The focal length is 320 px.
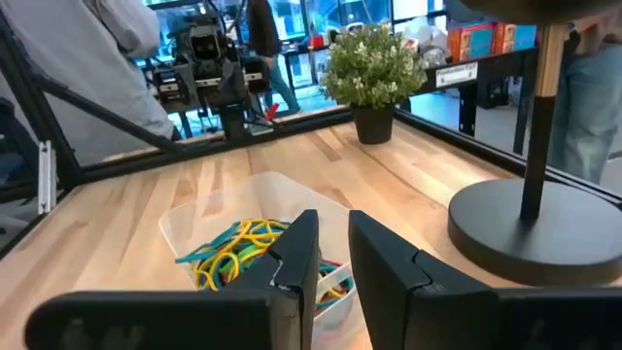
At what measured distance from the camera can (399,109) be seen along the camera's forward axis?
73.4cm

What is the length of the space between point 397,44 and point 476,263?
1.239ft

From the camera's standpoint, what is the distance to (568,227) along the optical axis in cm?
28.8

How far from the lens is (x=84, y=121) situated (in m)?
0.748

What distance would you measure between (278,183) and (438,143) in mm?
345

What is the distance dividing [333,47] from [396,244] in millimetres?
543

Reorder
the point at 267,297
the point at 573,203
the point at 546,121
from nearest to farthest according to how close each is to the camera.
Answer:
the point at 267,297 → the point at 546,121 → the point at 573,203

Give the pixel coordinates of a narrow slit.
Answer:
(333,242)

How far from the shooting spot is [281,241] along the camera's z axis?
3.15 inches

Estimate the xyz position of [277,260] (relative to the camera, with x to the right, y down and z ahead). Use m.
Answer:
(-0.007, 0.019, 0.070)

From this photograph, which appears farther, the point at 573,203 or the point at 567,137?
the point at 567,137

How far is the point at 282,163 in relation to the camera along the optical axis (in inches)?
24.06

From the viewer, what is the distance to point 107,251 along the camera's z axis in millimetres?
425

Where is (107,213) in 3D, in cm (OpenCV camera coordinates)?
(-34.1, 6.8, 53.0)

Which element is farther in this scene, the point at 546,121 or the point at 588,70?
the point at 588,70

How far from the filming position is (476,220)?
0.320 m

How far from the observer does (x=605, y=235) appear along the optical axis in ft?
0.889

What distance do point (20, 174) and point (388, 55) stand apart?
10.126 feet
